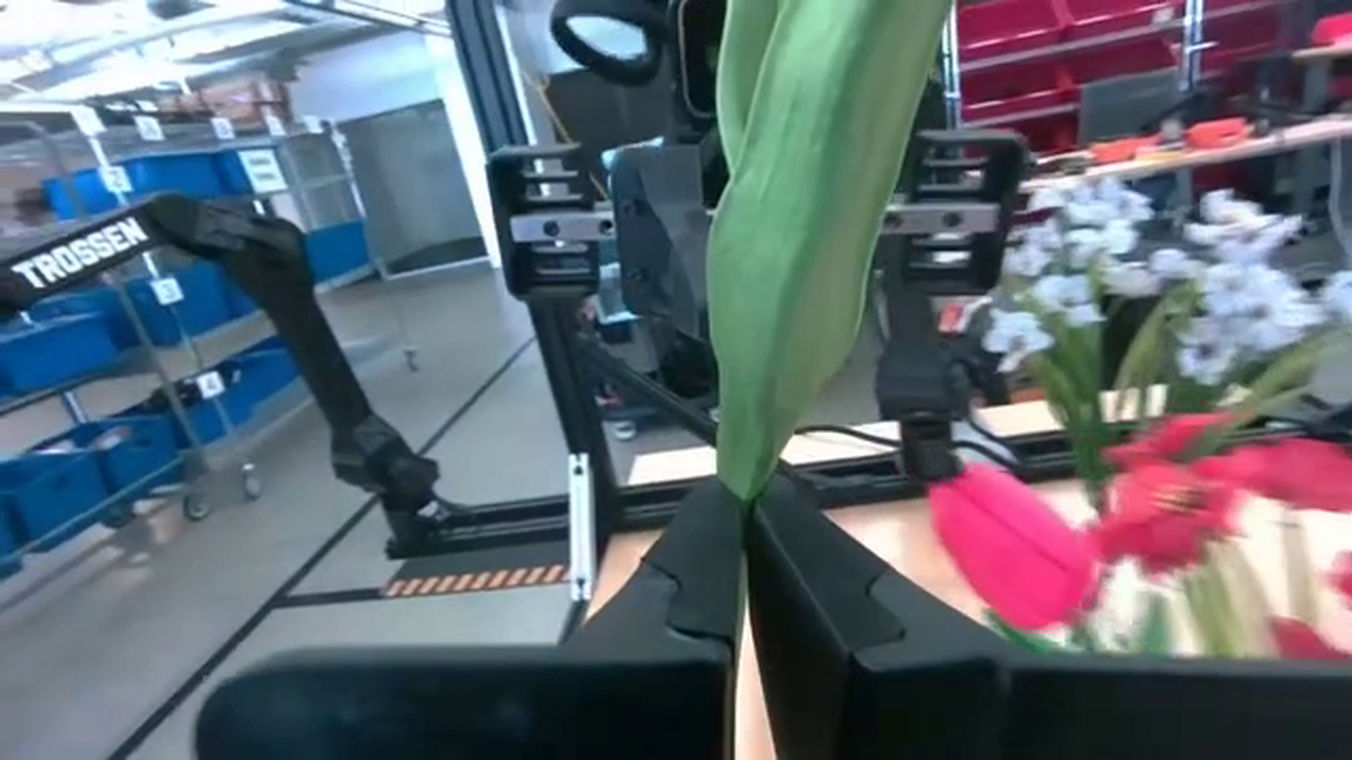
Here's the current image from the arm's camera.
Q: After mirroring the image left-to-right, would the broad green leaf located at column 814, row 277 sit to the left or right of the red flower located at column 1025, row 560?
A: right
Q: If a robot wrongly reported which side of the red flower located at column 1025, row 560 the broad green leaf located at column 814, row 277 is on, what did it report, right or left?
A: right
